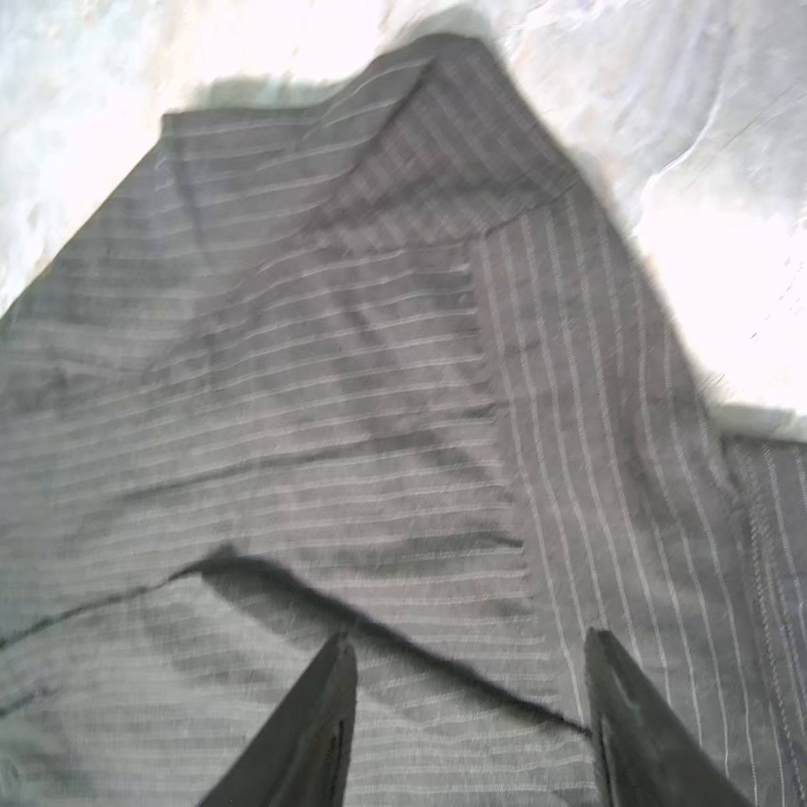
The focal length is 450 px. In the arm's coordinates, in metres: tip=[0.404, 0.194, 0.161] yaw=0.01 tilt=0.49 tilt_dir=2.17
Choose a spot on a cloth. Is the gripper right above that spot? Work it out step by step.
Cloth: pixel (331, 396)
Going straight down, the gripper lands at: (542, 480)
Error right in the image ~ -0.124 m
Error up in the image ~ 0.040 m
Image right, in the arm's axes = (cos(yaw), sin(yaw)) = (cos(0.01), sin(0.01)) = (1.000, 0.010)
Image up, in the arm's axes = (-sin(yaw), cos(yaw)) = (-0.010, 1.000)
Move = error right * image right + error up * image up = -0.124 * (1.000, 0.010) + 0.040 * (-0.010, 1.000) = (-0.124, 0.039) m
New position = tip + move = (0.404, 0.194) + (-0.124, 0.039) = (0.280, 0.233) m
Distance to move = sqrt((-0.124)**2 + 0.039**2) = 0.130 m
Lined up (within 0.02 m)? 0.130 >= 0.02, so no
